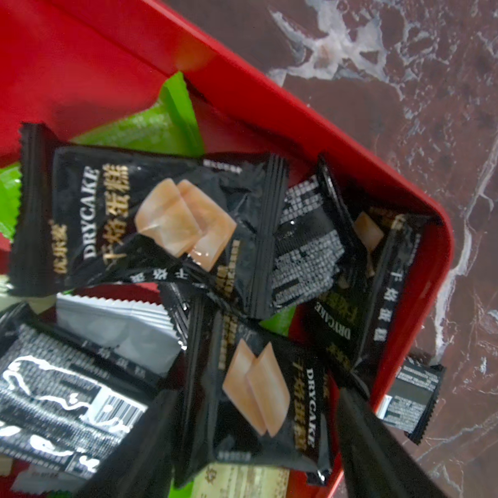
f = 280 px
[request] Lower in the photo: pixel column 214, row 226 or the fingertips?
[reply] the fingertips
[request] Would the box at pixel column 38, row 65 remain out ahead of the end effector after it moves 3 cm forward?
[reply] yes
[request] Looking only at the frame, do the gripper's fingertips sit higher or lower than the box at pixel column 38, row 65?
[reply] lower
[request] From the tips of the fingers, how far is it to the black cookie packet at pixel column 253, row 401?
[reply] about 0.3 cm
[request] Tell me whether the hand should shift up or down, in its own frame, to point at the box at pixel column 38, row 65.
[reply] up
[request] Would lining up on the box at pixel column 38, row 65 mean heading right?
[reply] no
